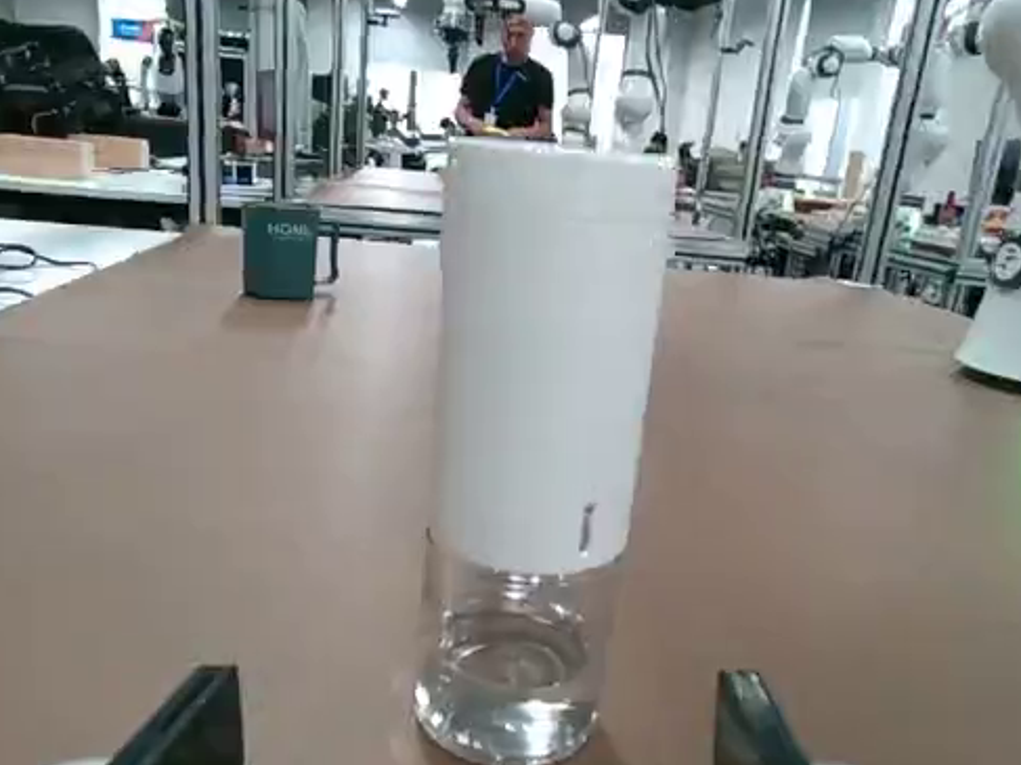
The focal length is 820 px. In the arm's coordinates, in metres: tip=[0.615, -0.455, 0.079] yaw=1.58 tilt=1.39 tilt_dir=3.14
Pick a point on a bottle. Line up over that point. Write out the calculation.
Bottle: at (554, 235)
Spot straight below the gripper: below the image
Offset right in the image ≈ 0.008 m
Offset up in the image ≈ 0.073 m
Image right, in the arm's axes = (cos(yaw), sin(yaw)) = (cos(1.58), sin(1.58)) = (-0.009, 1.000)
Image up, in the arm's axes = (-sin(yaw), cos(yaw)) = (-1.000, -0.009)
Move = offset right × image right + offset up × image up = 0.008 × (-0.009, 1.000) + 0.073 × (-1.000, -0.009) = (-0.073, 0.007) m
Goal = tip + move = (0.615, -0.455) + (-0.073, 0.007) = (0.542, -0.448) m
Distance to move = √((-0.073)² + 0.007²) = 0.073 m
Lined up already (within 0.02 m)? 0.073 ≥ 0.02, so no
